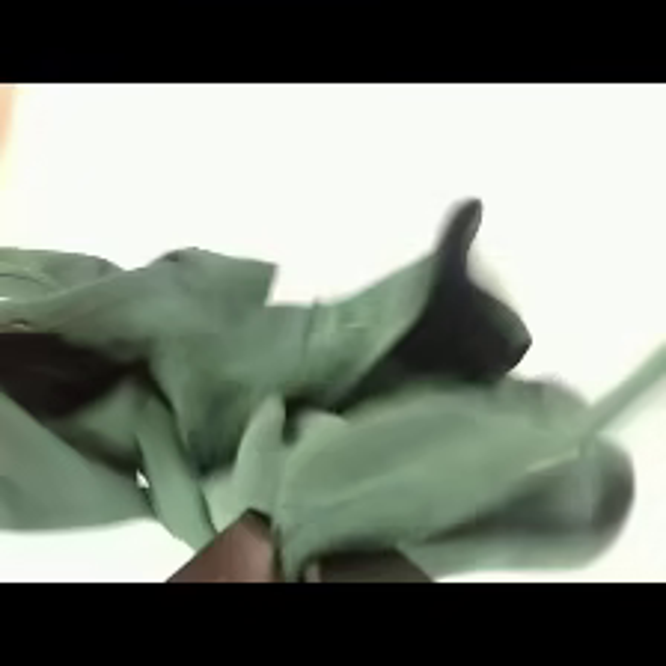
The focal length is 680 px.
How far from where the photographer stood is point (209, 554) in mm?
142
